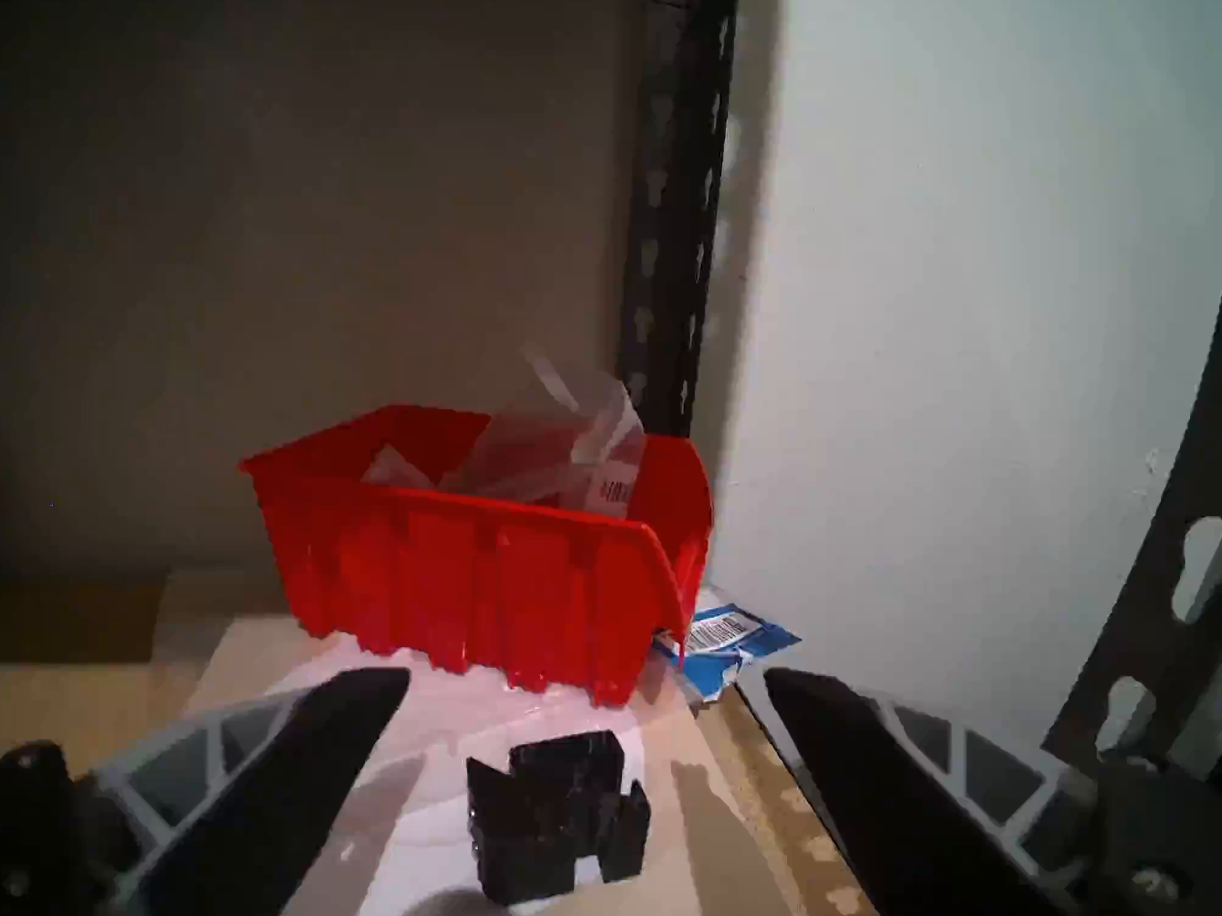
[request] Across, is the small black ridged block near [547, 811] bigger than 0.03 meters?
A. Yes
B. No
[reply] A
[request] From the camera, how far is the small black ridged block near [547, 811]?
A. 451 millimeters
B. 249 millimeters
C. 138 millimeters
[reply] C
